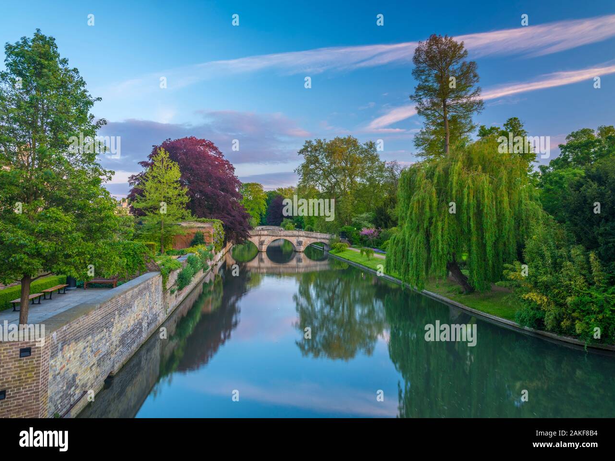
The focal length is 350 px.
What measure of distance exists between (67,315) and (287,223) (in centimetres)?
6908

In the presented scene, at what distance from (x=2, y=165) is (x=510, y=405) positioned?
1299cm

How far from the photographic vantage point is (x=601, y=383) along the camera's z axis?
9.82 m

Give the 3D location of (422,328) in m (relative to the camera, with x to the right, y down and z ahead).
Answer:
(5.23, 4.43, 15.67)

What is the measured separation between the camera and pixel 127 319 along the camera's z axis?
11064mm

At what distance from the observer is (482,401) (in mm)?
9143

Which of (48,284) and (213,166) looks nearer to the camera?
(48,284)

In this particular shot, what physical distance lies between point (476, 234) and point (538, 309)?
164 inches

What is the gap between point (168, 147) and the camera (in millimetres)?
34885

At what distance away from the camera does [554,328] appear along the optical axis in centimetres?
1283

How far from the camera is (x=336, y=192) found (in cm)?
4764

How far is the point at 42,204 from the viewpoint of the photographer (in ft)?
23.9

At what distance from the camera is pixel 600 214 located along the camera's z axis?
11697mm

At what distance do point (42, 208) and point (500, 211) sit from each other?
16948 millimetres

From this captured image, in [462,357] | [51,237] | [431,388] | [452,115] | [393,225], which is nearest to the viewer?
[51,237]

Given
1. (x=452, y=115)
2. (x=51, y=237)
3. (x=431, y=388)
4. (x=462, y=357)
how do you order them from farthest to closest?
(x=452, y=115) → (x=462, y=357) → (x=431, y=388) → (x=51, y=237)

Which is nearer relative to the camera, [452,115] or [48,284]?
[48,284]

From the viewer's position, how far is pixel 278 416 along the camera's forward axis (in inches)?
333

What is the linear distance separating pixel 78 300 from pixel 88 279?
391cm

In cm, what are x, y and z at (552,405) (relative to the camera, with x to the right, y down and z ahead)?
(630, 451, 888)

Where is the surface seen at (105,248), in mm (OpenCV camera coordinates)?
(-4675, 424, 8045)
